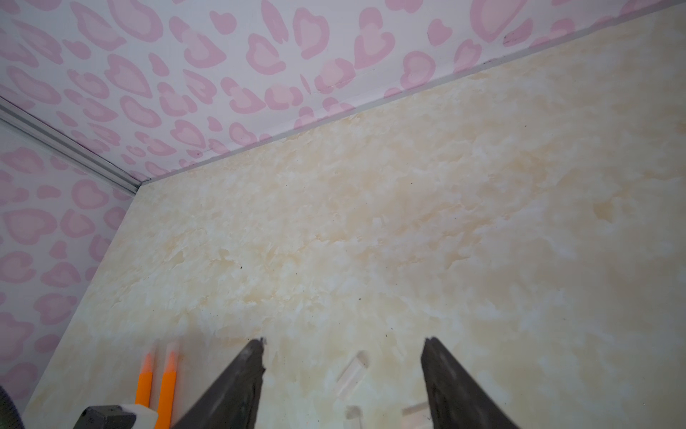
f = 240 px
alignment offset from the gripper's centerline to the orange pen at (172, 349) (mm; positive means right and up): -244, -235
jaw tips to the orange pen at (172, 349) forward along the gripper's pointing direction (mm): 172
